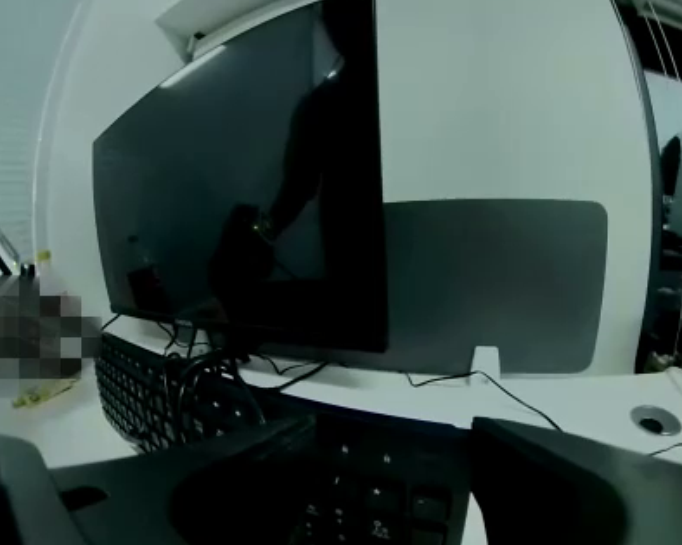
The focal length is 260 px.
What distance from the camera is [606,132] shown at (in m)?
0.218

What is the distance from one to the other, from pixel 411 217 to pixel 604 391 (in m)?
0.364

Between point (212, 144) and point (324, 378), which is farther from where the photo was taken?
point (324, 378)

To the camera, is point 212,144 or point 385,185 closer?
point 212,144

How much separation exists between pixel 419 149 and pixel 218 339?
48.8 centimetres

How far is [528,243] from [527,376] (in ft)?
0.624

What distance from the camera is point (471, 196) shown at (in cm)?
30.7

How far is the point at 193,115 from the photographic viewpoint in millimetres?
302

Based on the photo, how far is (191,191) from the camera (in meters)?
0.319

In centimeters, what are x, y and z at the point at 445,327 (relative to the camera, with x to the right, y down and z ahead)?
(14.2, 7.5, 33.4)

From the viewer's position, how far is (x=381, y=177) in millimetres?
221

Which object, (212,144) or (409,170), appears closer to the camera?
(212,144)

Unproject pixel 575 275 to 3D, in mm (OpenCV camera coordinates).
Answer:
(293, -2, 253)

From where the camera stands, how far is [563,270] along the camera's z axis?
0.259 m

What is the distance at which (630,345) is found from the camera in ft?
0.767

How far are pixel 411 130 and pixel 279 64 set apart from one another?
0.595 feet

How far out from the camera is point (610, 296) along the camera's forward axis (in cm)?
24.4

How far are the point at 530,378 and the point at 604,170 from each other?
0.308m

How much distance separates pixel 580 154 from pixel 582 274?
0.157m

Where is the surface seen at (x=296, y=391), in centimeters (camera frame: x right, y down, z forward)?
(-6.8, 17.0, 36.0)

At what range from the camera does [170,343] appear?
1.875 ft
